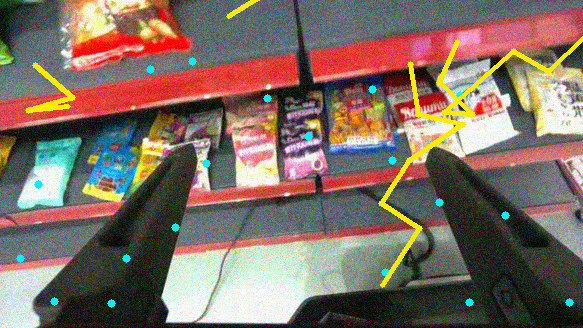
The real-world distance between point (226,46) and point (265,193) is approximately 0.436 metres.
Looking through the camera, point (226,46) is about 0.397 metres away.
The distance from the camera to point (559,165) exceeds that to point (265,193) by 0.300 metres.
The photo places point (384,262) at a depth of 1.101 metres.
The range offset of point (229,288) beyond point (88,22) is 0.731 metres.
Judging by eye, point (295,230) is 1.097 metres from the camera.
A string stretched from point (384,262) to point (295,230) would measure 0.351 metres.
